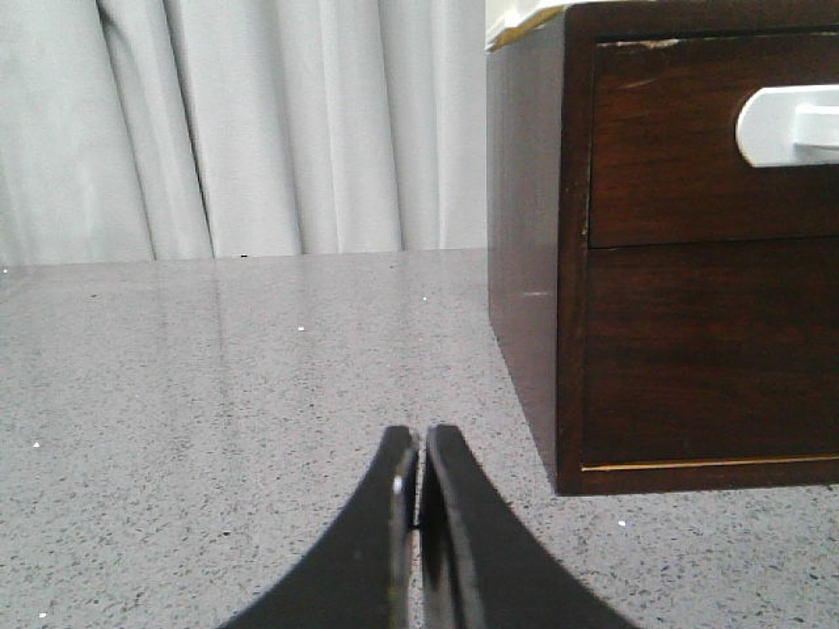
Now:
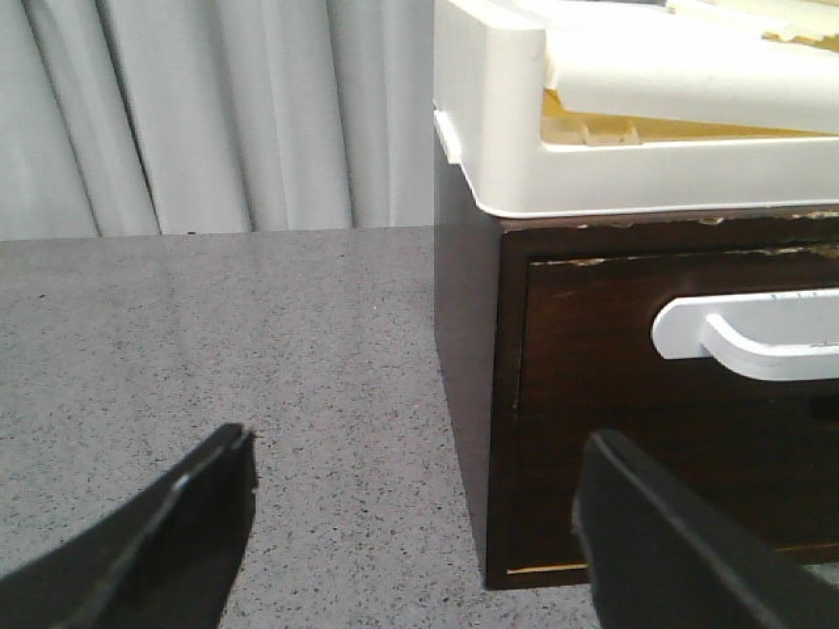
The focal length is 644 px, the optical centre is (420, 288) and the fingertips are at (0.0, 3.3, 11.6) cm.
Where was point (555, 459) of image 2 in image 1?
[633, 308]
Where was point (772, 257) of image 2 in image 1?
out of view
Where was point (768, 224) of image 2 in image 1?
out of view
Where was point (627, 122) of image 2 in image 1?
out of view
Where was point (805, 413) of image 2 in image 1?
out of view
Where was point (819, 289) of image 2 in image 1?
out of view
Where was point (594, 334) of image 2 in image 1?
[671, 138]
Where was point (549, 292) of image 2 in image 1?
[619, 82]
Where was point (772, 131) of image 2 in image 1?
out of view
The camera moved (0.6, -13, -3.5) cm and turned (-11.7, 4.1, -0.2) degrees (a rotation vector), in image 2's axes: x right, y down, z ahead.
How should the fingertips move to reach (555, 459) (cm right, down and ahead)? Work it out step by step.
Match in image 1: (633, 308)
Lens distortion: small
Corrected for the turn = (633, 308) rotated by (11.7, -4.1, 0.2) degrees = (586, 177)
Shift in y = 177 − 459 = -282 px
Pixels from centre = 177 − 288 = -111 px
Depth = (focal length × move down − pixels from centre × move ahead) ÷ shift = (644 × (-13) − (-111) × (-3.5)) ÷ (-282) = (-8372 − 388.5) ÷ (-282) = -8760.5 ÷ (-282) = 31.1 cm
Right of the camera = (x − centre x) × depth ÷ focal length = (555 − 420) × 31.1 ÷ 644 = 6.5 cm
Down from the camera = (y − centre y) × depth ÷ focal length = (459 − 288) × 31.1 ÷ 644 = 8.3 cm
Offset = (right, down, depth) − fingertips = (6.5, 8.3, 31.1) − (0.0, 3.3, 11.6) = (6.5, 5.0, 19.5) cm
Would closing now pinch that exact spot? no
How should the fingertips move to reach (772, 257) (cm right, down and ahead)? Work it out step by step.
Match in image 1: out of view, so can't triangulate
Estimated depth ≈ 26.9 cm
Right of the camera ≈ 14.5 cm
Down from the camera ≈ -1.3 cm
Offset = (right, down, depth) − fingertips = (14.5, -1.3, 26.9) − (0.0, 3.3, 11.6) = (14.5, -4.6, 15.3) cm
Would closing now pinch that exact spot? no
